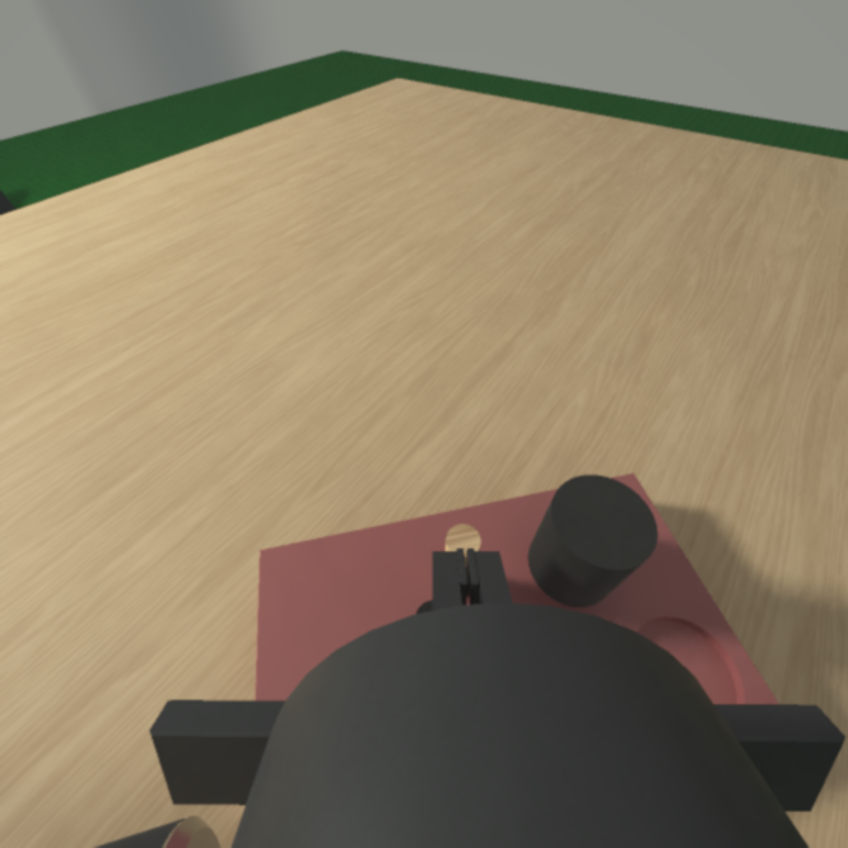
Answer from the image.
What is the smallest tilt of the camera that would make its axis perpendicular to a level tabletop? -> about 39 degrees
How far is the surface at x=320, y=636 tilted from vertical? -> about 90 degrees
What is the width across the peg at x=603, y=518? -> about 3.9 centimetres
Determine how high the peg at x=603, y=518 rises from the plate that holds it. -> about 4.7 centimetres
